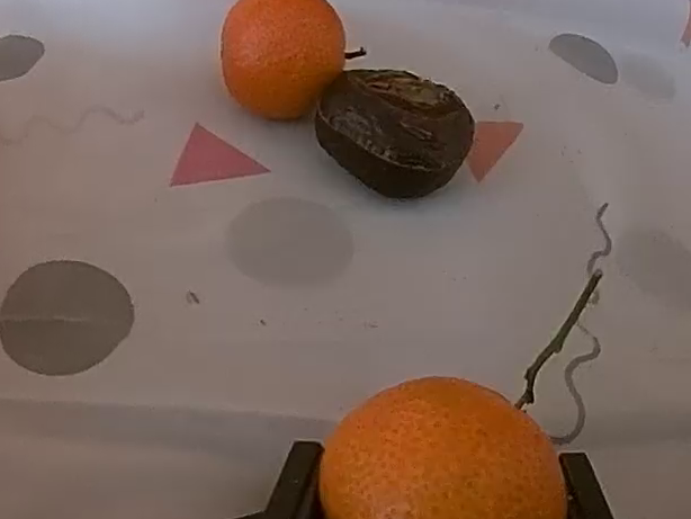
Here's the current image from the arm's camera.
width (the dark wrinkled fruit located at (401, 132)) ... 4 cm
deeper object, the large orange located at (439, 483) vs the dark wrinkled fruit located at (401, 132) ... the dark wrinkled fruit
